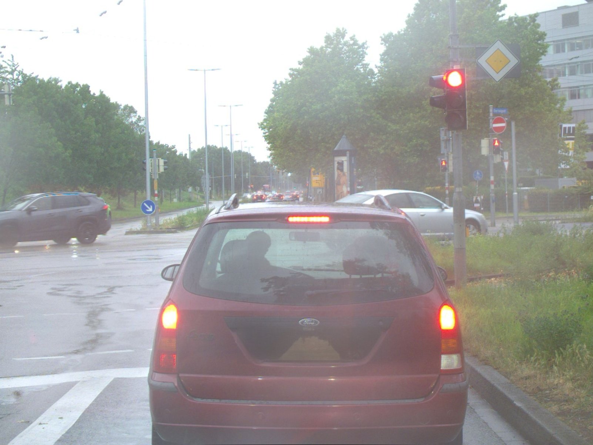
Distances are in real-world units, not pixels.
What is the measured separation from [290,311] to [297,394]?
391 mm

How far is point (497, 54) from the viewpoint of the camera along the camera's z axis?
1661 cm

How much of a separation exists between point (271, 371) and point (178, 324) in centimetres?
78

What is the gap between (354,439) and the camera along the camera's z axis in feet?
19.8

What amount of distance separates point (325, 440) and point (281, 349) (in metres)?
0.47

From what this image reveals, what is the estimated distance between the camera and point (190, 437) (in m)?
6.07

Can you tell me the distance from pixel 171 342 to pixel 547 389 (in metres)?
3.77

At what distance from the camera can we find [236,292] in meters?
6.17

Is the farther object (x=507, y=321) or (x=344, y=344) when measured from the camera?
(x=507, y=321)

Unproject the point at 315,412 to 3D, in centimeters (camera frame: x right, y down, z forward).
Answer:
(9, 91, 611)

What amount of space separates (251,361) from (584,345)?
13.7ft

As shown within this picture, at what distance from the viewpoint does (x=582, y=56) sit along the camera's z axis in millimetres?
7114

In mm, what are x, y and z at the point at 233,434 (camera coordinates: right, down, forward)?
(-301, 1004, 6064)

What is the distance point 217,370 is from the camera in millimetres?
6085

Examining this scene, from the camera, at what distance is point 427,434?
6.08 meters

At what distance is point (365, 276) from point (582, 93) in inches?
74.6

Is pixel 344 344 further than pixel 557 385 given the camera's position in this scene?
No

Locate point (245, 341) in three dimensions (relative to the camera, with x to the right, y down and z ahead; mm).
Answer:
(-242, 562, 6052)

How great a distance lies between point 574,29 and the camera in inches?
280

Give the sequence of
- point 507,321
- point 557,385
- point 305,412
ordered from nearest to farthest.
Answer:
1. point 305,412
2. point 557,385
3. point 507,321

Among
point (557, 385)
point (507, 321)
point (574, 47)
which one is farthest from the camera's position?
point (507, 321)

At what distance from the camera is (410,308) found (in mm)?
6076
